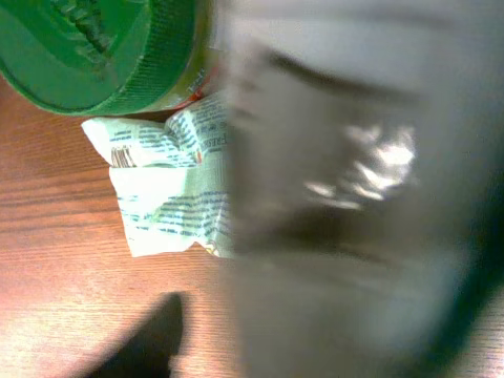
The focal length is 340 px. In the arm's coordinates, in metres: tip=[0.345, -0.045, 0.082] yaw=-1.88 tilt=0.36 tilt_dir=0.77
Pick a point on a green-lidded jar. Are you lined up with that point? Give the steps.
Green-lidded jar: pixel (97, 57)
Going straight down, the gripper lands at: (297, 224)
Gap right in the image ≈ -0.049 m
Gap up in the image ≈ 0.069 m
Image right, in the arm's axes = (cos(yaw), sin(yaw)) = (cos(-1.88), sin(-1.88)) = (-0.304, -0.953)
Image up, in the arm's axes = (-sin(yaw), cos(yaw)) = (0.953, -0.304)
Move = gap right * image right + gap up * image up = -0.049 * (-0.304, -0.953) + 0.069 * (0.953, -0.304) = (0.081, 0.026) m
New position = tip + move = (0.345, -0.045) + (0.081, 0.026) = (0.426, -0.019) m
Length of the move = sqrt(0.081^2 + 0.026^2) = 0.085 m
Lined up (within 0.02 m)? 0.085 >= 0.02, so no
